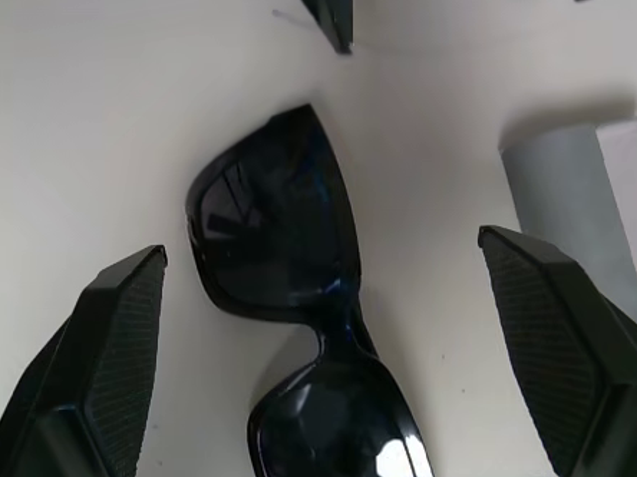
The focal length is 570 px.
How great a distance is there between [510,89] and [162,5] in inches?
5.24

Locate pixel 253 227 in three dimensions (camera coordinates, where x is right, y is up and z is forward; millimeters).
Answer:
(-21, 4, 177)

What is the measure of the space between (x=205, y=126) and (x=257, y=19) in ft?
0.149

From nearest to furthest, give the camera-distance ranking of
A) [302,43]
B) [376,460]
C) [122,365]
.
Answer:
1. [122,365]
2. [376,460]
3. [302,43]

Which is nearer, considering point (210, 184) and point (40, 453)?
point (40, 453)

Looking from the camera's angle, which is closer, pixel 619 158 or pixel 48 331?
pixel 48 331

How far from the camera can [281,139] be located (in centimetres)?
18.3

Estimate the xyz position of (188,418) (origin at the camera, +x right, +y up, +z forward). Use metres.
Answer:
(-0.042, -0.058, 0.179)

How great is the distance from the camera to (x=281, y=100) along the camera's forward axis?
20.0 centimetres

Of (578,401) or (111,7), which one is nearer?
(578,401)

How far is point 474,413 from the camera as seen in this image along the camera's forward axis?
0.197 meters

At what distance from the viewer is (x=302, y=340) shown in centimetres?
19.0

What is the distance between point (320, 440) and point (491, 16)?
0.555ft

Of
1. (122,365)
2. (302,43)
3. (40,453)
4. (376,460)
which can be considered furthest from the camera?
(302,43)

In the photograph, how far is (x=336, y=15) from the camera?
14.8 cm

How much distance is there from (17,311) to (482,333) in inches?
6.15

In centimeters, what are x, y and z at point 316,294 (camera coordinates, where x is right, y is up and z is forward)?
(-0.1, -1.7, 17.2)

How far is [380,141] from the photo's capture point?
0.205m

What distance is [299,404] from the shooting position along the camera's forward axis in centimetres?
17.2

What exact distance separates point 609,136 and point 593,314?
0.519 feet

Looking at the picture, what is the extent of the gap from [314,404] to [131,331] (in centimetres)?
8.3

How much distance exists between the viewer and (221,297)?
0.590 ft

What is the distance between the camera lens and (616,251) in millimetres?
188
